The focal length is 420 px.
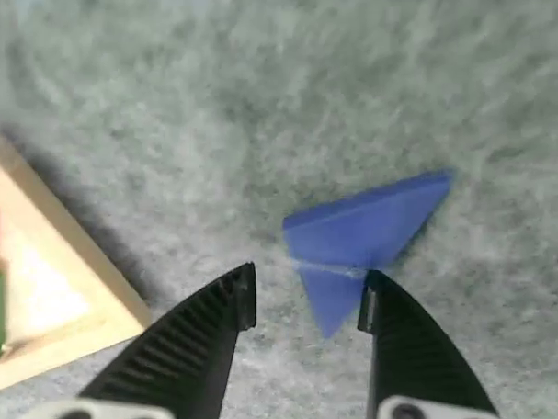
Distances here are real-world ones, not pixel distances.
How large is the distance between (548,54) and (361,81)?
0.04 metres

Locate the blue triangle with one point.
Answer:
(362, 230)

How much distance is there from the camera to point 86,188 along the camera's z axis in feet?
0.38

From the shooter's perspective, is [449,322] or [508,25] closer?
[508,25]

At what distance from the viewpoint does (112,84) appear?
0.330 ft

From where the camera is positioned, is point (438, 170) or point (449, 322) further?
point (449, 322)

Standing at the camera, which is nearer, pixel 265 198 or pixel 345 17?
pixel 345 17

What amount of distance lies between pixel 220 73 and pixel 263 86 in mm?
11

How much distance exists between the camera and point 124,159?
11.1 centimetres

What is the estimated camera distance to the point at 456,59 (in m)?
0.10

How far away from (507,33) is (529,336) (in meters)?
0.10

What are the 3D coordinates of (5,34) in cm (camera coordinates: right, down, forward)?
(-6.3, -4.0, 9.5)

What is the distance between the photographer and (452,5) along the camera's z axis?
0.09m

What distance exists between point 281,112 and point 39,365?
117 millimetres

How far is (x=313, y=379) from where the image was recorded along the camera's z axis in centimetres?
15.2

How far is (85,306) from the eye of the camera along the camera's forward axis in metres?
0.14

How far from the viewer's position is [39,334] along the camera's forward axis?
14.2 centimetres

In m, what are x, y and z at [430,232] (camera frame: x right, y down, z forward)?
(0.043, 0.007, 0.118)
